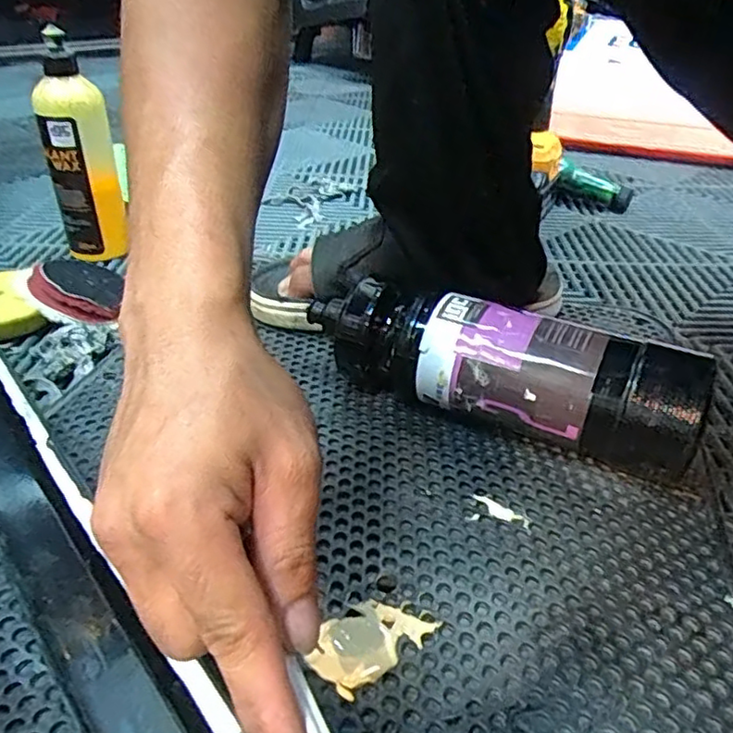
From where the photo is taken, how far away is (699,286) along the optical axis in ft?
2.094

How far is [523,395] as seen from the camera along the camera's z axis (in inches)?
15.19

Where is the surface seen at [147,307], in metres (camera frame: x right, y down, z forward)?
(-0.086, -0.023, 0.247)

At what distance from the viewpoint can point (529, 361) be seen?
38.6 centimetres

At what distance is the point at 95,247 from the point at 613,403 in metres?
0.530

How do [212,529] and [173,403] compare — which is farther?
[173,403]

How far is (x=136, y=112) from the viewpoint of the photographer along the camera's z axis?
0.932 ft

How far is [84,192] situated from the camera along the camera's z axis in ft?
2.078

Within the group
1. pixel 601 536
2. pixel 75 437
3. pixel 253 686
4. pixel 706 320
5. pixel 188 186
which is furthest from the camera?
pixel 706 320

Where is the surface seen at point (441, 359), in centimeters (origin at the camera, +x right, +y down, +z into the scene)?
(4.8, -0.4, 40.8)

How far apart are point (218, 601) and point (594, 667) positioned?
196 millimetres

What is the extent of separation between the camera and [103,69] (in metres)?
0.624

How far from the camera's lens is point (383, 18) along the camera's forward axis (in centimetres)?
43.9

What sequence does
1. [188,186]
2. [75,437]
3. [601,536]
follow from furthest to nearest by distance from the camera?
[75,437], [601,536], [188,186]

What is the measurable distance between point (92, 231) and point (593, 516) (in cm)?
54.4

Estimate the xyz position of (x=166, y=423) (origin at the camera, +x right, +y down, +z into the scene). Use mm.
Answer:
(-67, 19, 212)

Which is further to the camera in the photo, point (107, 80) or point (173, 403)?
point (107, 80)

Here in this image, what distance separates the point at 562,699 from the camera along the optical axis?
28.3cm

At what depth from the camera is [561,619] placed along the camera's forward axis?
31.5 centimetres

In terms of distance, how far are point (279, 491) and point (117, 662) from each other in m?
0.124

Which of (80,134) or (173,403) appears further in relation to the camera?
(80,134)

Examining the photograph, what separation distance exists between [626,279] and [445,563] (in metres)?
0.433

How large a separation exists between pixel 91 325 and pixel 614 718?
462 mm
